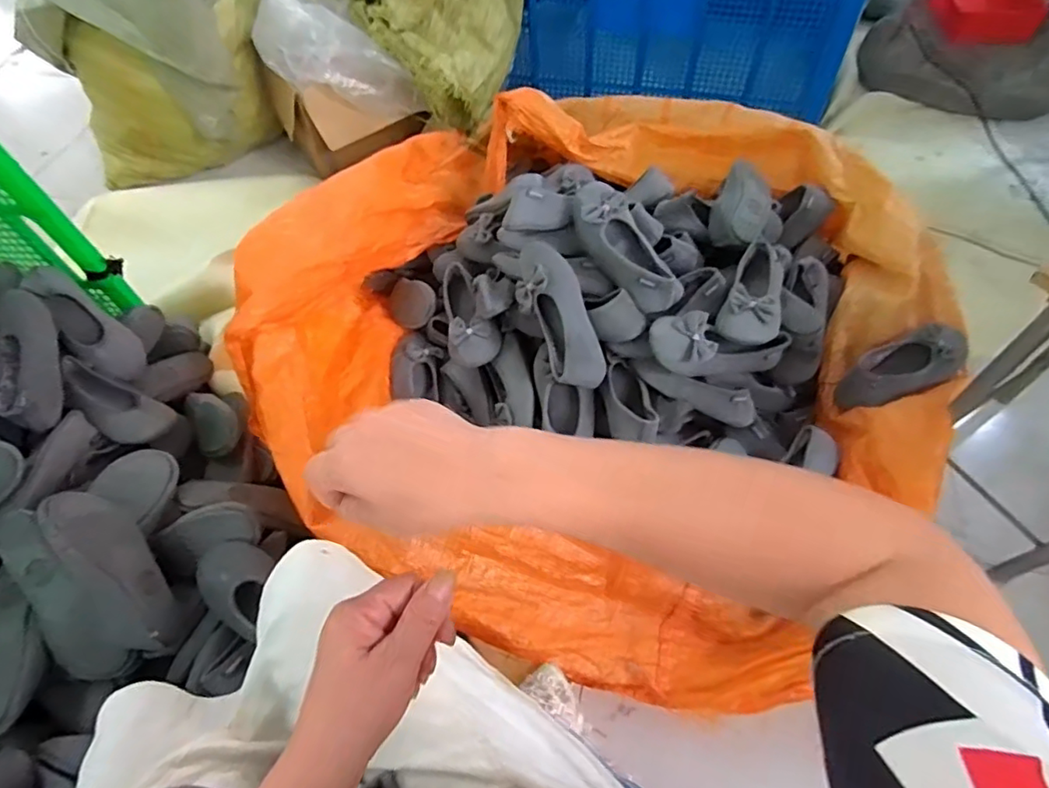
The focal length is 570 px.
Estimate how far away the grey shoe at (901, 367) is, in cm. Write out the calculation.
Opposite edges: (833, 397), (967, 339)
Physical size across the line of sight: about 24.8 cm
Apparent size = sqrt((967 - 833)^2 + (397 - 339)^2) = 146 px
Distance from the camera = focal length * physical size / apparent size = 570 * 24.8 / 146 = 96.8 cm
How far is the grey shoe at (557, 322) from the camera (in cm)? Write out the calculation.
Opposite edges: (532, 240), (584, 388)
Physical size across the line of sight: about 25.2 cm
Apparent size = sqrt((584 - 532)^2 + (388 - 240)^2) = 157 px
Distance from the camera = focal length * physical size / apparent size = 570 * 25.2 / 157 = 91.5 cm
